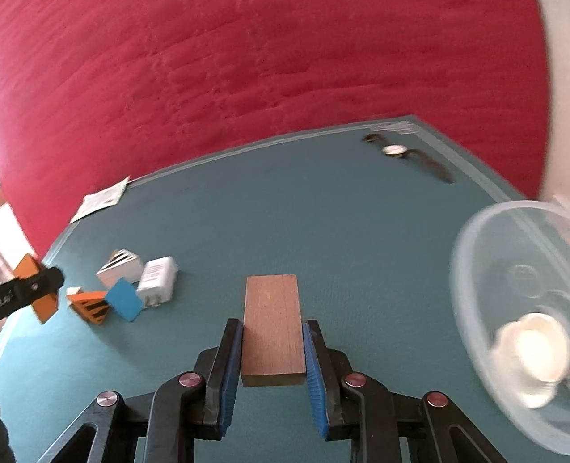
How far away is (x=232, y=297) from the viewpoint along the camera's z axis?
0.745 feet

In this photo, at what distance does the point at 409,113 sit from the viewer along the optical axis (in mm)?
503

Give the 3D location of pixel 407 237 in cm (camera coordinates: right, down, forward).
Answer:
(11.4, 0.4, 23.9)

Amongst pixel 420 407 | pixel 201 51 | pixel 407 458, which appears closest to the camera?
pixel 420 407

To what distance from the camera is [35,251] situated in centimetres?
68.8

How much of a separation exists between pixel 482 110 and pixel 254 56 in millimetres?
516

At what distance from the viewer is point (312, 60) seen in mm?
455

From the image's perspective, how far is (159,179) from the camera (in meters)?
0.506

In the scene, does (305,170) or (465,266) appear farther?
(305,170)

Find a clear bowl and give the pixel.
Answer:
(488, 372)

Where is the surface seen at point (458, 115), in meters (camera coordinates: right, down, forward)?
(0.390, -0.268, 0.490)

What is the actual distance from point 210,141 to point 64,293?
0.401 m

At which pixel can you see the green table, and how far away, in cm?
(359, 229), 26.2 cm

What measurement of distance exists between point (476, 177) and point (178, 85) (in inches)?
21.29

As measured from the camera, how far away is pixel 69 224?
1.569 ft

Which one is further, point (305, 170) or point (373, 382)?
point (305, 170)

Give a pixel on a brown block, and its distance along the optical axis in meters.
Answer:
(272, 323), 0.118 meters

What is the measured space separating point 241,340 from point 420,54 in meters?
0.598

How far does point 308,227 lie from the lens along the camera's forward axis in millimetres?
281

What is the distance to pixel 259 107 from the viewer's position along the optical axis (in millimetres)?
508
